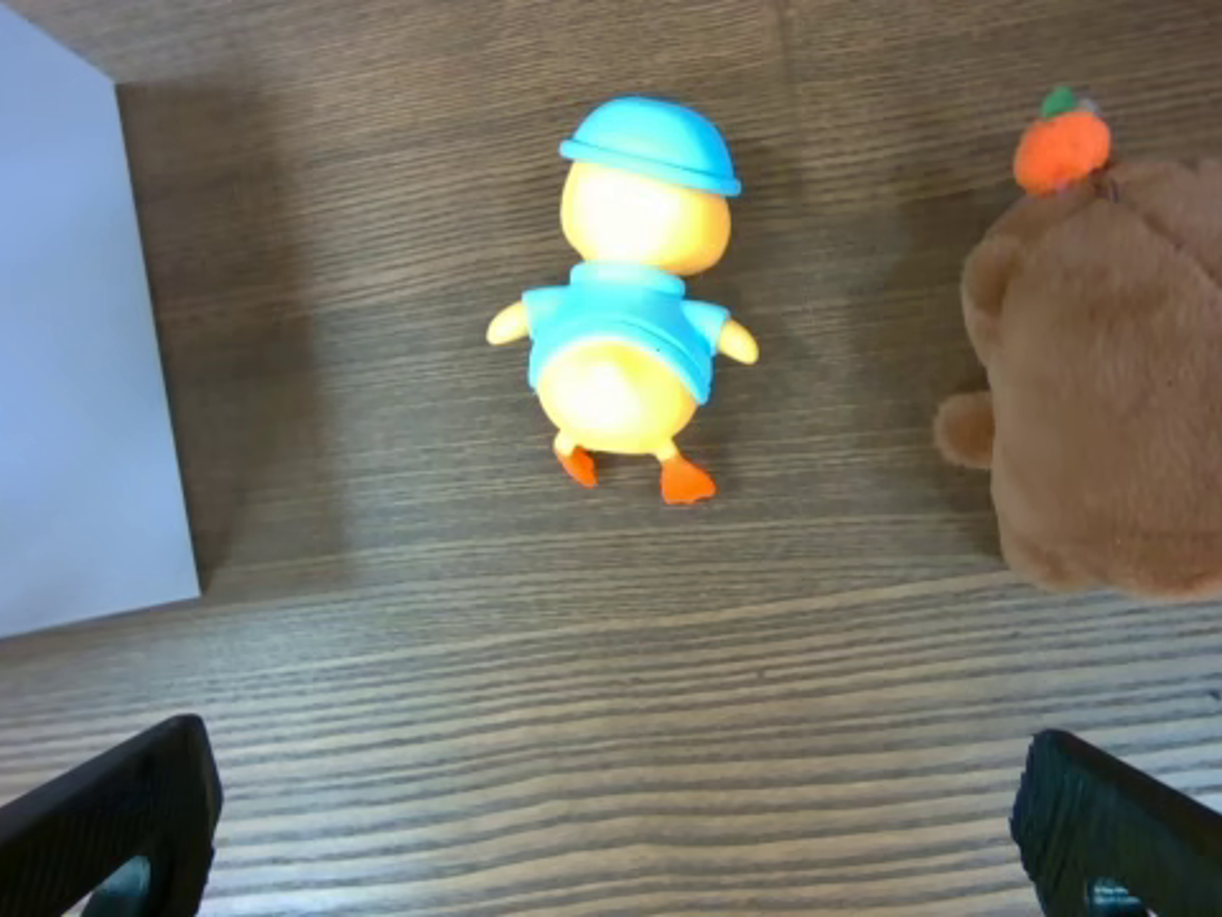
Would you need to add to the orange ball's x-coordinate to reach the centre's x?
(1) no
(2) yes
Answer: 1
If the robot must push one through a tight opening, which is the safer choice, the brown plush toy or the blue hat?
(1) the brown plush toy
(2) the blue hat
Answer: 2
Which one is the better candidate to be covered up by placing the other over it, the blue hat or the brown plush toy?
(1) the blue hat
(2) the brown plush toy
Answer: 1
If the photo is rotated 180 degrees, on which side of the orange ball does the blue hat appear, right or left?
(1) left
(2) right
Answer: 2
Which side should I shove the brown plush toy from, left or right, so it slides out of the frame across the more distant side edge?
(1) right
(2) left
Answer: 1
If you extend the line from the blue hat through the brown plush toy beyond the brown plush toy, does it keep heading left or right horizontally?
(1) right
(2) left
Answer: 1
